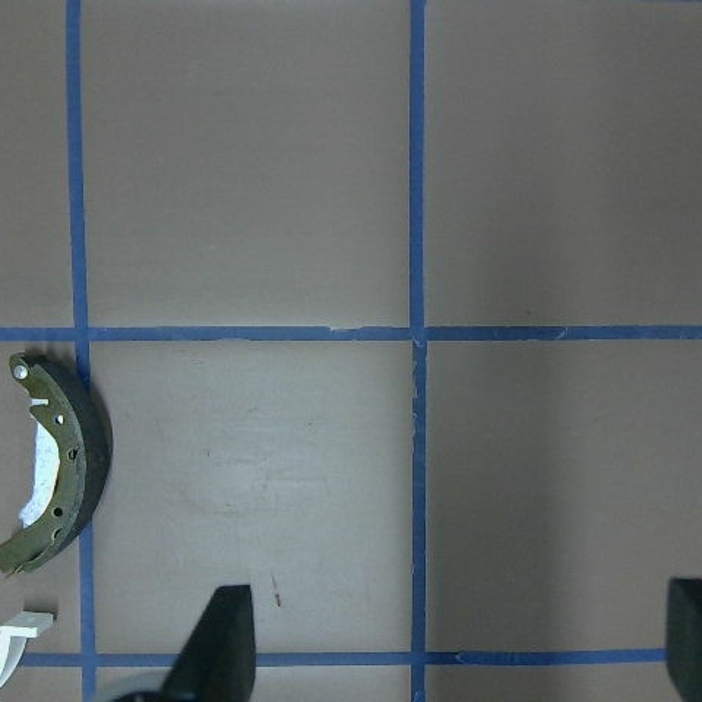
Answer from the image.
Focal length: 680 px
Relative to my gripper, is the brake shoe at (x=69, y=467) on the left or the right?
Left

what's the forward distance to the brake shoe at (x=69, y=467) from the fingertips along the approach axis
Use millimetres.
304 mm

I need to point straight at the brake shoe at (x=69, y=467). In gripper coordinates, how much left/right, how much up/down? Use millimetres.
246 mm to the left / 56 mm down

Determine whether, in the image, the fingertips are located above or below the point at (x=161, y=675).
Above

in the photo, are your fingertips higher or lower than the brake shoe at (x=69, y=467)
Lower

